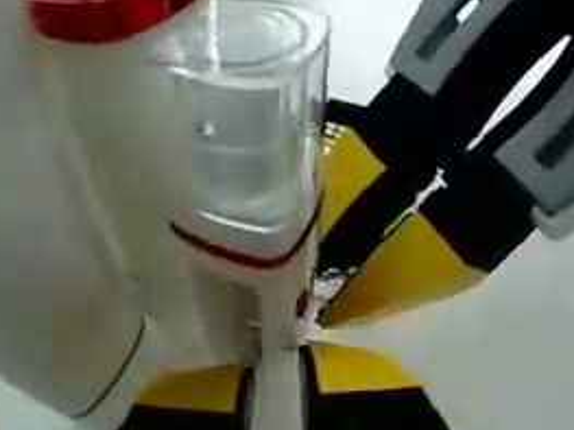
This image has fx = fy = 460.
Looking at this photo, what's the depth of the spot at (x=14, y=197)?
Roughly 2.7 inches from the viewpoint.
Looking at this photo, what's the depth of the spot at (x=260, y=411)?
Roughly 5.7 inches from the viewpoint.
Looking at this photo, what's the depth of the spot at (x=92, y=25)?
Roughly 2.8 inches from the viewpoint.
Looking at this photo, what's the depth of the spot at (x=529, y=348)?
Roughly 6.2 inches from the viewpoint.
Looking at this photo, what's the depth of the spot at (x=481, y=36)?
Roughly 4.4 inches from the viewpoint.
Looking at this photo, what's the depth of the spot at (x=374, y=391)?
Roughly 3.3 inches from the viewpoint.
